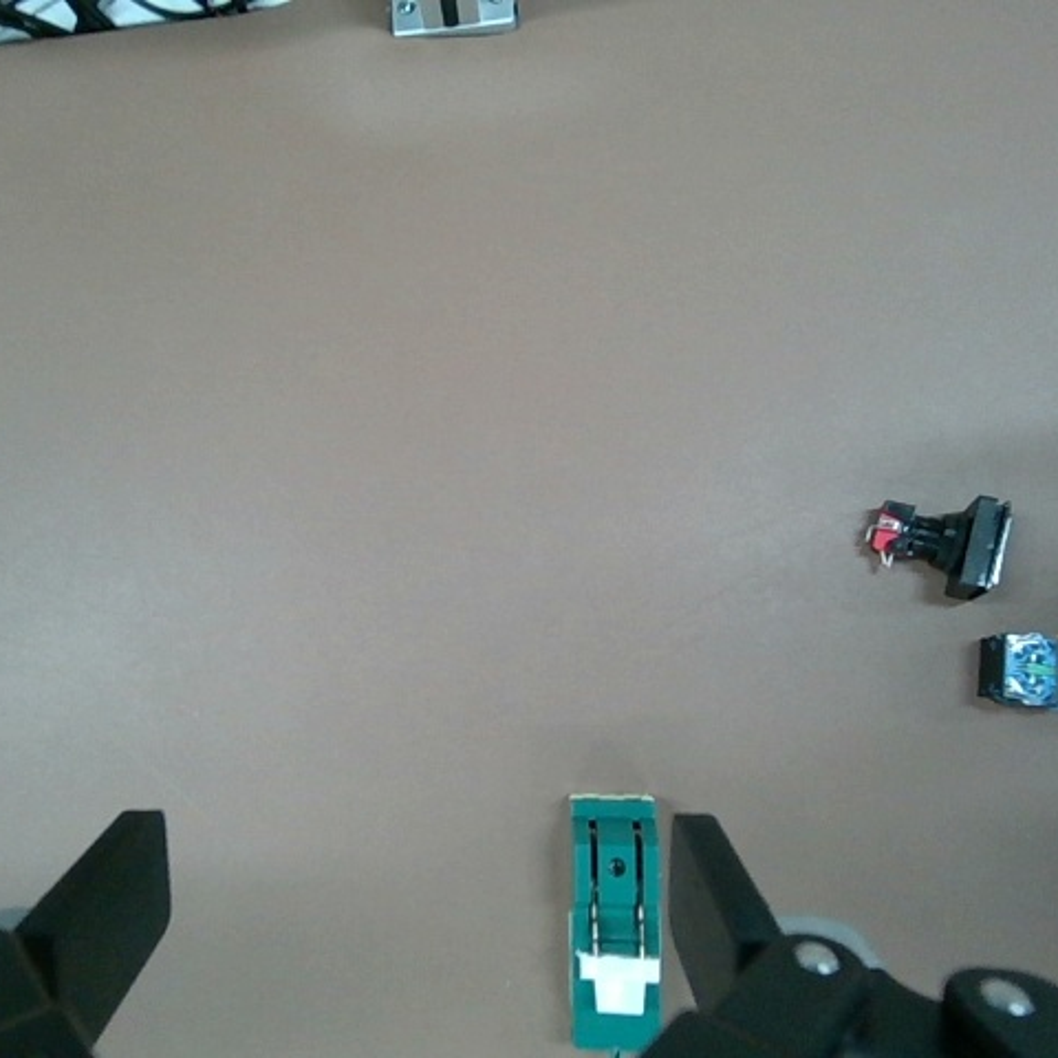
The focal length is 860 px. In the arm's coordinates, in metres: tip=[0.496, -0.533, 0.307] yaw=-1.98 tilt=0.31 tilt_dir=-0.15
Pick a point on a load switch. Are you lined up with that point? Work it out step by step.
Load switch: at (618, 922)
Where the gripper would land: (505, 771)
Gap right in the picture ~ 0.056 m
Gap up in the picture ~ -0.071 m
Picture right, in the arm's axes = (cos(yaw), sin(yaw)) = (cos(-1.98), sin(-1.98)) = (-0.398, -0.917)
Picture up, in the arm's axes = (-sin(yaw), cos(yaw)) = (0.917, -0.398)
Move = gap right * picture right + gap up * picture up = 0.056 * (-0.398, -0.917) + (-0.071) * (0.917, -0.398) = (-0.087, -0.023) m
New position = tip + move = (0.496, -0.533) + (-0.087, -0.023) = (0.409, -0.556) m
Distance to move = sqrt((-0.087)**2 + (-0.023)**2) = 0.090 m
Lined up (within 0.02 m)? 0.090 >= 0.02, so no
